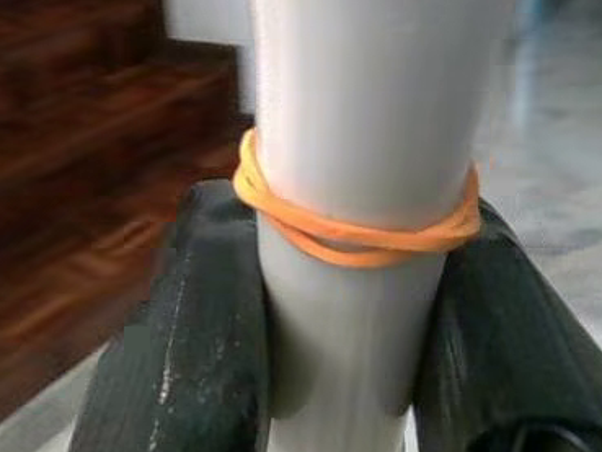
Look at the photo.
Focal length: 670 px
1. Hey, which is nearer the camera, the point at (301, 188) or the point at (331, 434)?
Options: the point at (331, 434) | the point at (301, 188)
the point at (301, 188)
2. In the actual world, the point at (331, 434) is how far from the point at (320, 307)? A rough figure will do.
2 centimetres
3. Estimate depth: the point at (301, 270).
Options: 7 centimetres | 4 centimetres
7 centimetres
4. How much distance separates the camera from the grey-white broom handle at (359, 186)?
Options: 6 centimetres | 4 centimetres
6 centimetres
5. Estimate depth: the point at (376, 369).
Options: 14 centimetres | 8 centimetres
8 centimetres
6. Quick one: depth of the point at (320, 307)?
Options: 7 centimetres | 4 centimetres
7 centimetres
7. Let me know whether the point at (470, 134) is farther from the camera than 3 centimetres.
Options: No | Yes
Yes
8. So how far away from us is the point at (362, 274) in this picture?
Options: 7 centimetres | 9 centimetres
7 centimetres
